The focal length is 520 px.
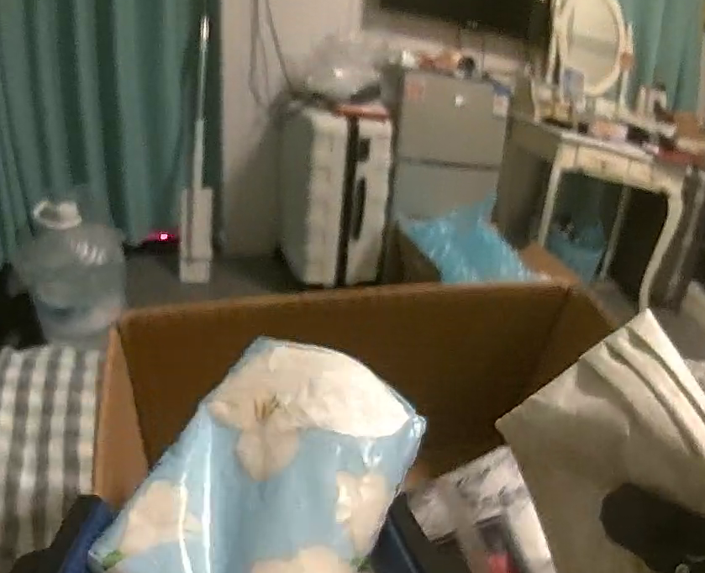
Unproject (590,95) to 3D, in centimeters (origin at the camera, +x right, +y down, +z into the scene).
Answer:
(102.9, -82.5, 192.6)

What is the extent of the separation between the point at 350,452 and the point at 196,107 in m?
1.884

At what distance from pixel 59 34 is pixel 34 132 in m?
0.396

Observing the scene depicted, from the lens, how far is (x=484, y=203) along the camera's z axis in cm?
174.7

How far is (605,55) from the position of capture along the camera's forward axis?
188.8 centimetres

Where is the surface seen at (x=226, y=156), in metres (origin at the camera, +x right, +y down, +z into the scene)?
(-0.450, -0.496, 1.864)

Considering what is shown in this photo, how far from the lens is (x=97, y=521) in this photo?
87 millimetres

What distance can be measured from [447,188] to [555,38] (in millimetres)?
885

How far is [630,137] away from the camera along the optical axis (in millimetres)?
1839

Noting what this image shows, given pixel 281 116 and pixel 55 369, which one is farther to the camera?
pixel 281 116

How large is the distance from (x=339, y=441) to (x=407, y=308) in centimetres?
13.5

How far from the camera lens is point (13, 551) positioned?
0.193 m

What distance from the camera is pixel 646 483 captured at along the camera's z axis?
11.9 centimetres

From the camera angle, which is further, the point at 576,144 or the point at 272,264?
the point at 272,264

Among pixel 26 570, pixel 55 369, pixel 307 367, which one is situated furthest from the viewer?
pixel 55 369

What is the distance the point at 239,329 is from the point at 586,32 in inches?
88.19

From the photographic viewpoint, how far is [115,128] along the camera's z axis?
1.731m

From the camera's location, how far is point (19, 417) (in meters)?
0.264

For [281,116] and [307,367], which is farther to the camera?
[281,116]

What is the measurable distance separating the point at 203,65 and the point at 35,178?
30.40 inches

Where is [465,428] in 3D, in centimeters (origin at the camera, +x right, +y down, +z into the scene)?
(6.4, 7.5, 27.3)

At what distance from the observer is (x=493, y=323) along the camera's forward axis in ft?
0.801

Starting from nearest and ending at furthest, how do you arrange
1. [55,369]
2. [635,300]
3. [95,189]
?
[55,369] → [95,189] → [635,300]
